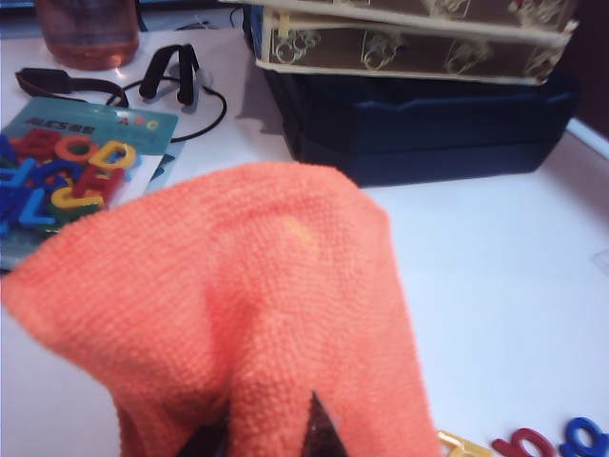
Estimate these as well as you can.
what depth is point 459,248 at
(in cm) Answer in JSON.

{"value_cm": 37.0}

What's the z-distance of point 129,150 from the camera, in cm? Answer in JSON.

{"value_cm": 33.5}

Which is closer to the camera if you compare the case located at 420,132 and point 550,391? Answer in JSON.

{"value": "point 550,391"}

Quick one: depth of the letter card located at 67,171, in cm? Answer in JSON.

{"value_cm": 31.7}

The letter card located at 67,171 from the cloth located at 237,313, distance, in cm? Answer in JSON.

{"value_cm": 28.3}

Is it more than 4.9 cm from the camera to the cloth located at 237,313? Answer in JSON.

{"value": true}

